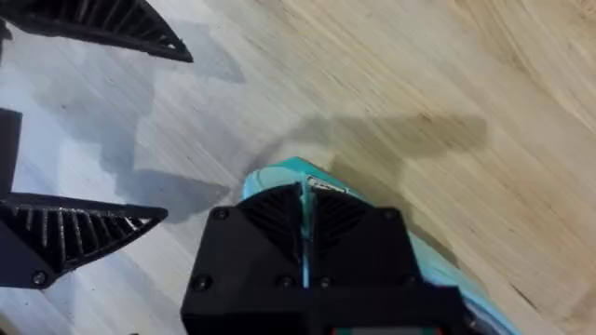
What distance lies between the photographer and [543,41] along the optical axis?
11.15 inches

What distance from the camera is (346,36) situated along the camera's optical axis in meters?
0.298

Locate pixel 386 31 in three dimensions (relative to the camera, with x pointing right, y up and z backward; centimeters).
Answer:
(7.2, 11.4, -29.5)

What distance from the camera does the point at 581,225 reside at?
28.5 centimetres

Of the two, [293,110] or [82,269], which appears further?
[82,269]

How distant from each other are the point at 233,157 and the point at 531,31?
0.276 m

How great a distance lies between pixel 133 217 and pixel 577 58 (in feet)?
1.168

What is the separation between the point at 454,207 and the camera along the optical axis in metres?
0.294

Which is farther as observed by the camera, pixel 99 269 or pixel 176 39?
pixel 99 269

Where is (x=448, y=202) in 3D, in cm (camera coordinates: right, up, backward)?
(12.6, -3.5, -29.5)

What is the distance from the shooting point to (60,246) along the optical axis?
0.178m

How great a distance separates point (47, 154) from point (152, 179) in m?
0.108

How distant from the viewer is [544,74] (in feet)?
0.932

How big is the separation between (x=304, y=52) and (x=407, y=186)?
0.488 feet

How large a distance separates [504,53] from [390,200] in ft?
0.513

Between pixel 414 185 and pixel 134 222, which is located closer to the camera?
pixel 134 222

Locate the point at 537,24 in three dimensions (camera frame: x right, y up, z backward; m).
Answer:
(0.196, 0.115, -0.283)

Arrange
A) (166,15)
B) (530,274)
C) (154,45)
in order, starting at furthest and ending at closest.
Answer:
(166,15), (530,274), (154,45)

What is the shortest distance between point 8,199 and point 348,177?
0.230 metres

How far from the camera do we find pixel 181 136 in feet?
1.037

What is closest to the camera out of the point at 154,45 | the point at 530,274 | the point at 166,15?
the point at 154,45

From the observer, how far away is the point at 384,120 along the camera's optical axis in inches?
11.72

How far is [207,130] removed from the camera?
0.313 metres
